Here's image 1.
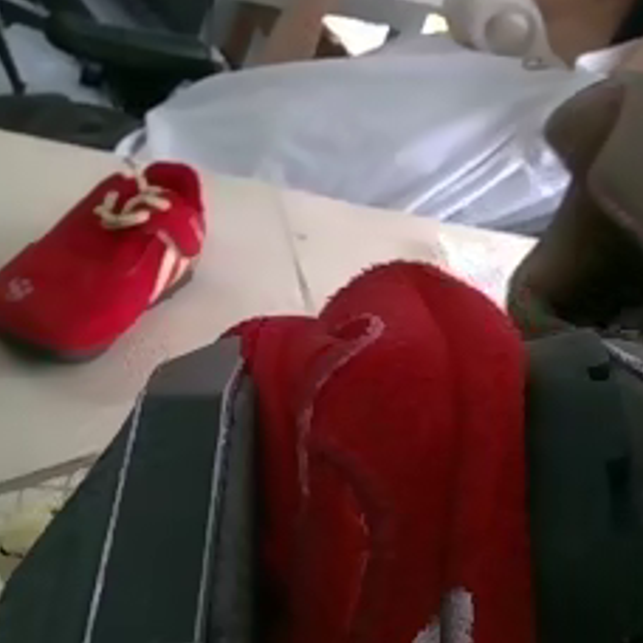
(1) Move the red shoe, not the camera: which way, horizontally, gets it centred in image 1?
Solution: Right
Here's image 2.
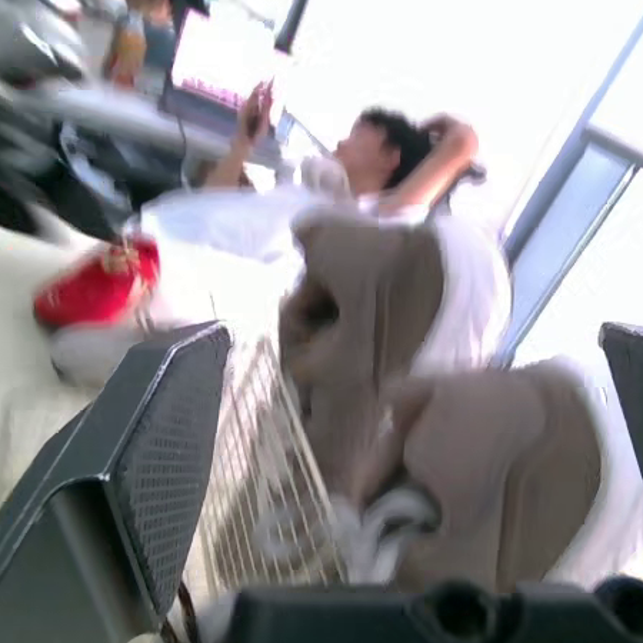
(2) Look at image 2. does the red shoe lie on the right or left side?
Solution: Left
